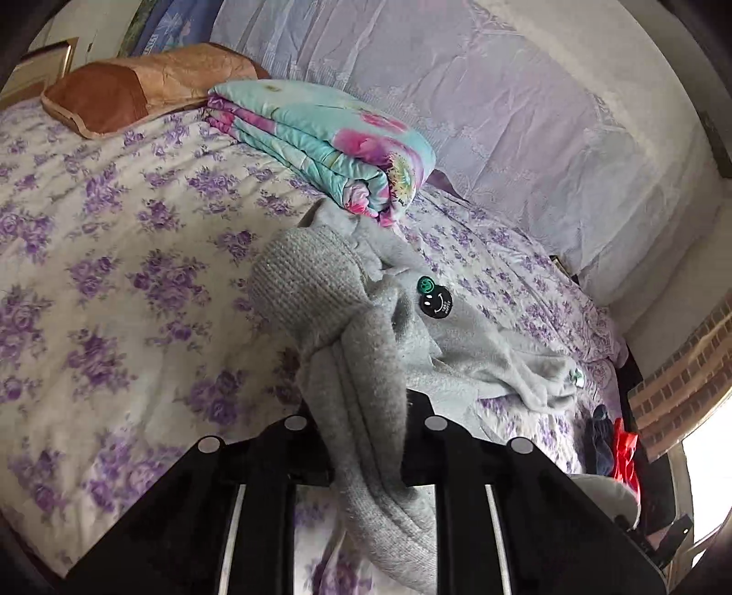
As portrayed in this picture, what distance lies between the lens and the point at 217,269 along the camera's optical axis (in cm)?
23.9

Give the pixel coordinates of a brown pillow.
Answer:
(137, 87)

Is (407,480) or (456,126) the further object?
(456,126)

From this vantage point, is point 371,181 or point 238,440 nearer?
point 238,440

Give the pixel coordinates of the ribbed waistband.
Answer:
[307,284]

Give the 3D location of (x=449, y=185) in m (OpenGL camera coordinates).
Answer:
(0.256, 0.346, -0.766)

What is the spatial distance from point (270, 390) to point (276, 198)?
0.26m

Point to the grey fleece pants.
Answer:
[458, 339]

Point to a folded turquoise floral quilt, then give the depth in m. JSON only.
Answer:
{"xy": [330, 142], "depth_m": 0.401}

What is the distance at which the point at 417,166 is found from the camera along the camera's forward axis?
502 millimetres

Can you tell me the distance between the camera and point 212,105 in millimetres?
389

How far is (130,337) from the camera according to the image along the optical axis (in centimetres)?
15.2

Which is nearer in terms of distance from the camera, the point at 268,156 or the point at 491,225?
the point at 268,156

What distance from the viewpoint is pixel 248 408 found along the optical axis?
0.18 m

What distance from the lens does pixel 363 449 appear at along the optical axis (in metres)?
0.08

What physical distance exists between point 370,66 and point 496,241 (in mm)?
611

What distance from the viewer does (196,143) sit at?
33.3 centimetres

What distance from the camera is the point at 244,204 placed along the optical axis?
31.3cm

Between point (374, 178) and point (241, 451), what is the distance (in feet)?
1.38

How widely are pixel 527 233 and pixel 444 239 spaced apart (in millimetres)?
341

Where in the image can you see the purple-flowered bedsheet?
(115, 275)

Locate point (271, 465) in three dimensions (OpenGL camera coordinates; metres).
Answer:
(-0.024, -0.043, -0.062)
